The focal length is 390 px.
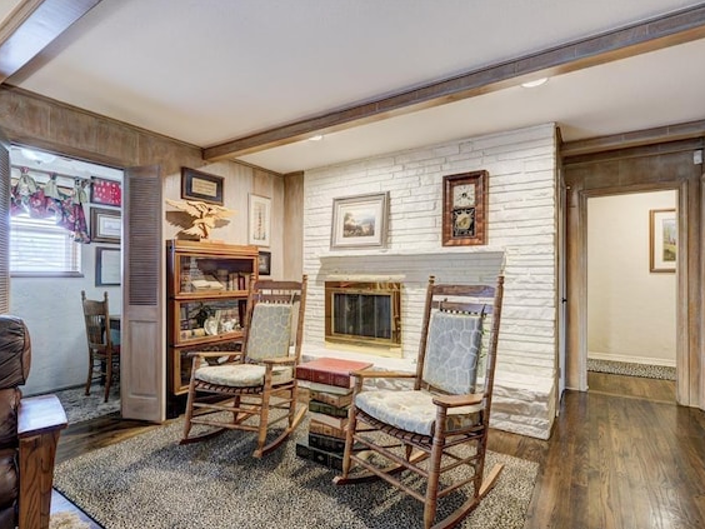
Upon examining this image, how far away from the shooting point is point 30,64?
2.34m

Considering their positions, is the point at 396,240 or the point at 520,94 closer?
the point at 520,94

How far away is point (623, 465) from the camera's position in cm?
240

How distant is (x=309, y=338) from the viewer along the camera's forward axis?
455cm

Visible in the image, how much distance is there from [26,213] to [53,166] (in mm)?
544

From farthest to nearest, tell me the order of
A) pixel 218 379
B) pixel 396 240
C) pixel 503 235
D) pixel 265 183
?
pixel 265 183, pixel 396 240, pixel 503 235, pixel 218 379

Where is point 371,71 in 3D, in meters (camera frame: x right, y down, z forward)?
(0.12, -1.16, 2.38)

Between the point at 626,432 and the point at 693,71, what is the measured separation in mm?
2515

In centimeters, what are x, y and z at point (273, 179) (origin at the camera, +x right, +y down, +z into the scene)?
(-94, -102, 476)

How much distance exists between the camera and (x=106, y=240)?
4.63 meters

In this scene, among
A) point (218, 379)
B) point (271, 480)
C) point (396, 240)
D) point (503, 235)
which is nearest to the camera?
point (271, 480)

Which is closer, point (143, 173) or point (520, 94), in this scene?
point (520, 94)

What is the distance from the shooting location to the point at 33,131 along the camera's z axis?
2728 millimetres

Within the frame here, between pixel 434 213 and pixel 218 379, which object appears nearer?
pixel 218 379

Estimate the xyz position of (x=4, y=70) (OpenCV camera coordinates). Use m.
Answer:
(-1.93, -1.07, 2.26)

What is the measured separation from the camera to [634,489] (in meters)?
2.13

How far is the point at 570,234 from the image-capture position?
12.9 ft

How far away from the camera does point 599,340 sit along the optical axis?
5374mm

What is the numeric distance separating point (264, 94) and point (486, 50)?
1.46 metres

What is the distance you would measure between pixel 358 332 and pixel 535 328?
178 centimetres

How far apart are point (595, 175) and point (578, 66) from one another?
7.20ft

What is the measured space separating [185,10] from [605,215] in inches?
218

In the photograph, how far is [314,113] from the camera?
9.84 feet
